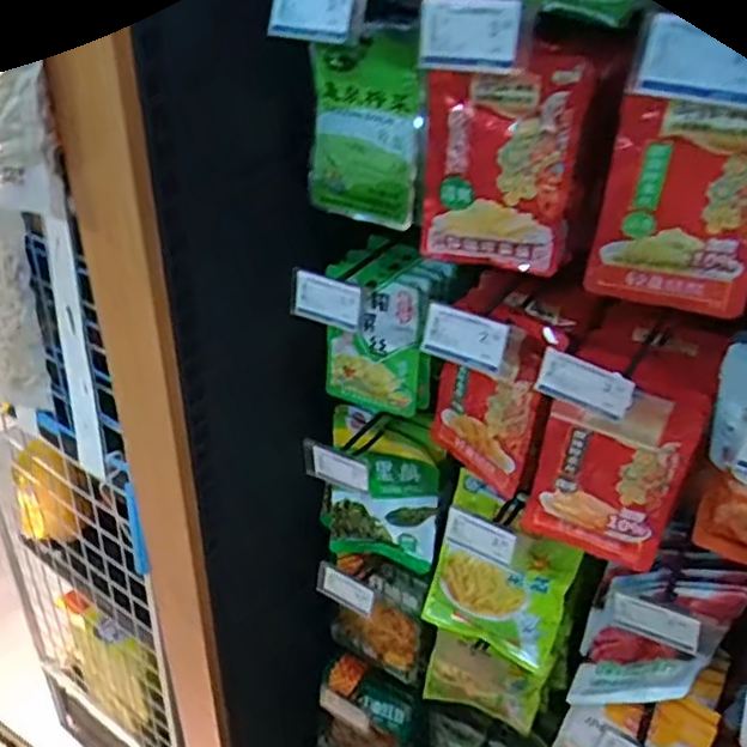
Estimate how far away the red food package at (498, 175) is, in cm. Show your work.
Edges: (534, 48), (534, 274)
Physical size: about 17.8 cm
Size in pixels = 274 - 48 = 226 px
Focal length: about 700 px
Distance = focal length * physical size / size in pixels = 700 * 17.8 / 226 = 55.1 cm
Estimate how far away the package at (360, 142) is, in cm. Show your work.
Edges: (369, 28), (366, 222)
Physical size: about 16.8 cm
Size in pixels = sqrt((369 - 366)^2 + (222 - 28)^2) = 194 px
Distance = focal length * physical size / size in pixels = 700 * 16.8 / 194 = 60.6 cm
